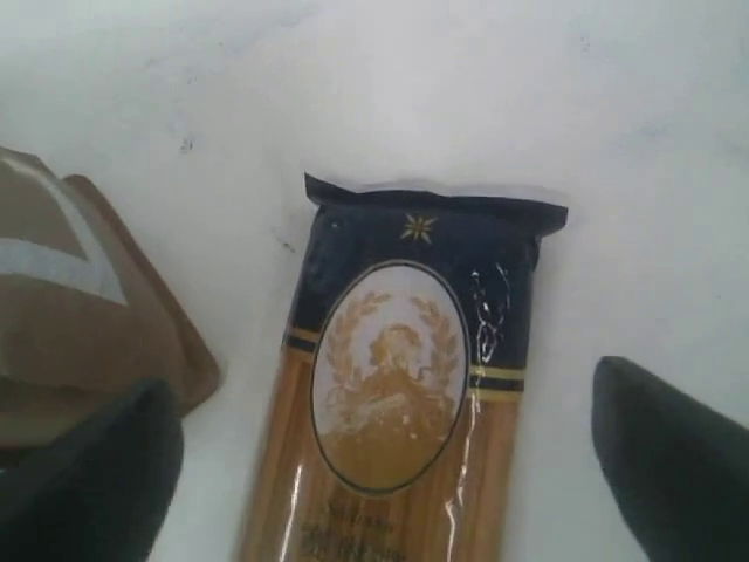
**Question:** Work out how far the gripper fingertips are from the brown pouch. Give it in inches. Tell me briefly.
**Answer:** Around 4 in to the brown pouch.

